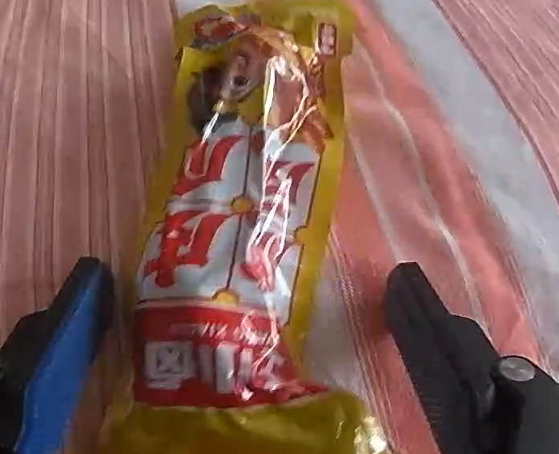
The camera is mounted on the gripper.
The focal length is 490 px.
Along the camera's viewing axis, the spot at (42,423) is 7.2 centimeters out.
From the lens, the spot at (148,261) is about 10.4 centimeters away.
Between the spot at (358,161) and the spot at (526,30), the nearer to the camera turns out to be the spot at (358,161).
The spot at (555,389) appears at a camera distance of 7.2 centimeters.
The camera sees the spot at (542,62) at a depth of 17.6 centimeters.
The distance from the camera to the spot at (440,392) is 8.6 centimeters.
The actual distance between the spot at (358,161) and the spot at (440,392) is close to 8.1 centimeters.
